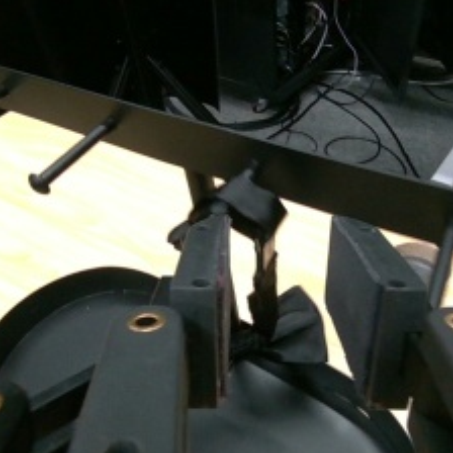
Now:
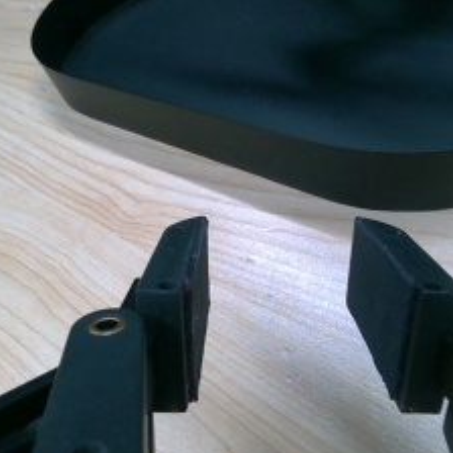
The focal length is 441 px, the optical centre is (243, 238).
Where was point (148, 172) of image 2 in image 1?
out of view
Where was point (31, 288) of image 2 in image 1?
out of view
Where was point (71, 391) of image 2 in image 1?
on the gripper
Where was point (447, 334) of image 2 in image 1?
on the gripper
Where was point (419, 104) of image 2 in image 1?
out of view
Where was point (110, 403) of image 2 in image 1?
on the gripper
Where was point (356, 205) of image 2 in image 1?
out of view
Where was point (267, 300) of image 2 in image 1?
out of view
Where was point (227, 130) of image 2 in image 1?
out of view
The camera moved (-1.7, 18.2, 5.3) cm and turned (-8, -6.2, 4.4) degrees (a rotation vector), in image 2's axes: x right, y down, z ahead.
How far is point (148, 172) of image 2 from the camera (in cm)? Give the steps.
Match in image 1: out of view, so can't triangulate
Estimated depth ≈ 20.3 cm
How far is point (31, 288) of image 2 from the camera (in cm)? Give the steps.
Match in image 1: out of view, so can't triangulate
Estimated depth ≈ 17.9 cm
